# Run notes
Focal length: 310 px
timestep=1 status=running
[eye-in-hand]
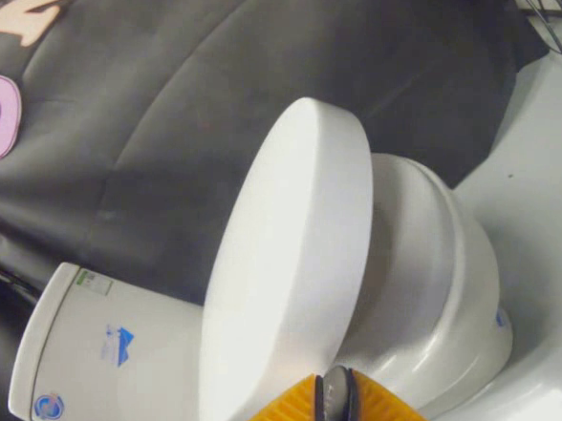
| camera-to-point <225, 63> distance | 559 mm. |
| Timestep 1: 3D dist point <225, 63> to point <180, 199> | 372 mm. |
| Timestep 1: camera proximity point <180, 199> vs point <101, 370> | Point <101, 370>. |
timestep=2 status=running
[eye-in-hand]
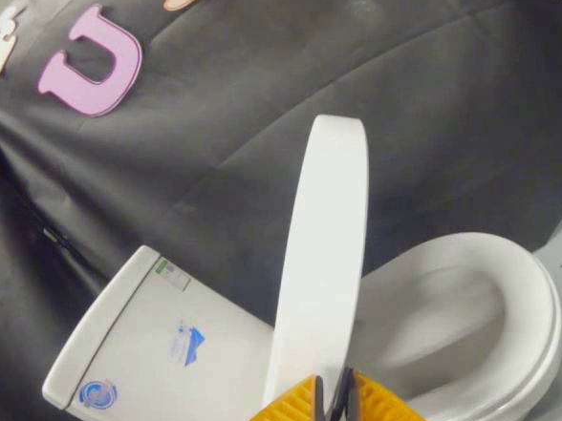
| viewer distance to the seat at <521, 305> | 246 mm. |
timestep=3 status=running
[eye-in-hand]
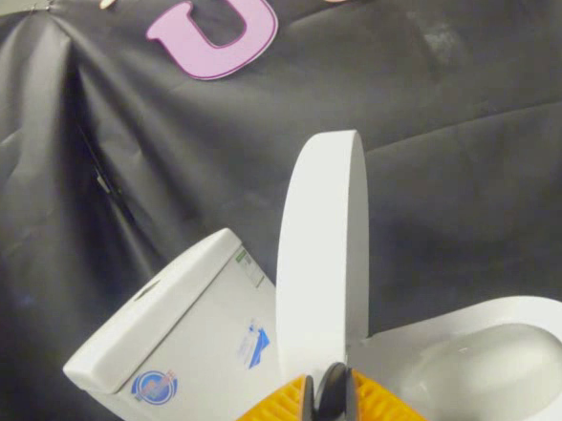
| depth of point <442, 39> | 517 mm. |
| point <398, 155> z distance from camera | 636 mm. |
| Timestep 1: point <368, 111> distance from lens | 618 mm. |
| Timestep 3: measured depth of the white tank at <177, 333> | 311 mm. |
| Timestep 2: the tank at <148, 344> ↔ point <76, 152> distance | 686 mm. |
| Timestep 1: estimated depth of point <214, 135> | 646 mm. |
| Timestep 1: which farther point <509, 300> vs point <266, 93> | Point <266, 93>. |
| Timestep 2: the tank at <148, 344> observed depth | 379 mm. |
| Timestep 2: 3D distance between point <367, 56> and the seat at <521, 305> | 585 mm. |
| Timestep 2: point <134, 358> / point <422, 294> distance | 438 mm. |
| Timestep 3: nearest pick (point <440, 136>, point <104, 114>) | Point <440, 136>. |
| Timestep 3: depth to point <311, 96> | 658 mm. |
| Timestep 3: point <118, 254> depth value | 648 mm. |
